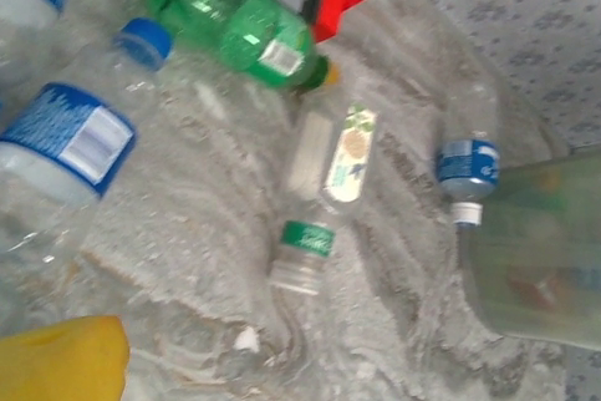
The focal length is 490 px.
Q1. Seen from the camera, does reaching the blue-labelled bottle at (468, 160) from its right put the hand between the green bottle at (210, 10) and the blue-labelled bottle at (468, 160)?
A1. No

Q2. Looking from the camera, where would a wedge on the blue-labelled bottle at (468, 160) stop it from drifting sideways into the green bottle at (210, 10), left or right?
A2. Left

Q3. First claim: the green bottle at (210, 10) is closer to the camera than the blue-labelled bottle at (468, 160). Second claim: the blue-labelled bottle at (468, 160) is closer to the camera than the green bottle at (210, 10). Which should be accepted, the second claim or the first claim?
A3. The first claim

